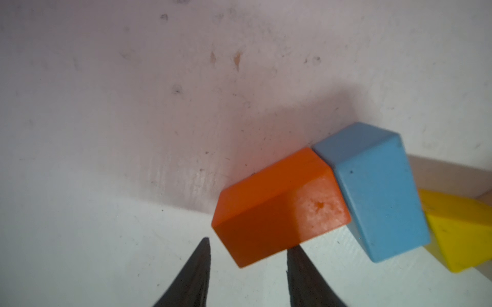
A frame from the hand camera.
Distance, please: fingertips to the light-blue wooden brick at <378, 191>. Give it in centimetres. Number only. 6.9
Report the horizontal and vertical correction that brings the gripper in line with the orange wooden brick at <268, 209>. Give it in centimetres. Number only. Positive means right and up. 1.0, 3.1
